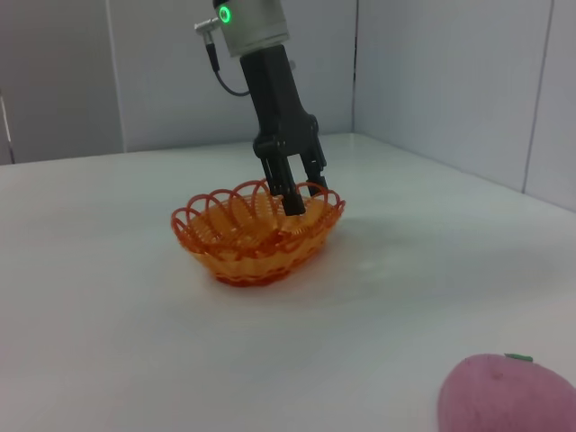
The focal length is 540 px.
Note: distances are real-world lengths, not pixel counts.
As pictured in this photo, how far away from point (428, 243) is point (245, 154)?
15.91 inches

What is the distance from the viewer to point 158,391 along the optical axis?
0.307m

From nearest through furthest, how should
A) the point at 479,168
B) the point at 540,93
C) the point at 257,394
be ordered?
the point at 257,394 → the point at 540,93 → the point at 479,168

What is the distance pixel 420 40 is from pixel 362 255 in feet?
1.422

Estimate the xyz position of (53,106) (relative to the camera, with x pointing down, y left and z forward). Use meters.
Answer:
(-0.176, 0.380, 0.872)

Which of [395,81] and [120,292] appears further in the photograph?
[395,81]

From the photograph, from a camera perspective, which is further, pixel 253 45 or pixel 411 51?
pixel 411 51

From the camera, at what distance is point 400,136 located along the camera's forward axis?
0.857 m

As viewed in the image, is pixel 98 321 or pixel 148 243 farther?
pixel 148 243

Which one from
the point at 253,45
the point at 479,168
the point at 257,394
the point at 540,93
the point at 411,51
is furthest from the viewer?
the point at 411,51

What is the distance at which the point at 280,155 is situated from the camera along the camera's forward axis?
438 millimetres

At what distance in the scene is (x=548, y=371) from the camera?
0.256 meters

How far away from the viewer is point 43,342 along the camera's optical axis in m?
0.352

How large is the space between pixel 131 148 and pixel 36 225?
0.327 m

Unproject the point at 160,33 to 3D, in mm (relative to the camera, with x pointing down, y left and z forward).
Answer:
(-273, 198, 816)

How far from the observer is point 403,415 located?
288mm

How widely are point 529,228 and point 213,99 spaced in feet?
1.749

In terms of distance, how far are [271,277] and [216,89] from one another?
52.3 centimetres

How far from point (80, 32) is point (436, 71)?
539 mm

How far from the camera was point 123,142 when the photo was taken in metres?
0.852

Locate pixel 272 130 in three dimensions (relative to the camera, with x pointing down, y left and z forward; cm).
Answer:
(-6.9, 1.7, 43.5)

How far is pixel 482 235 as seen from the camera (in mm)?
523

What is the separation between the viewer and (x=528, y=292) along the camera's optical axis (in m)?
0.415
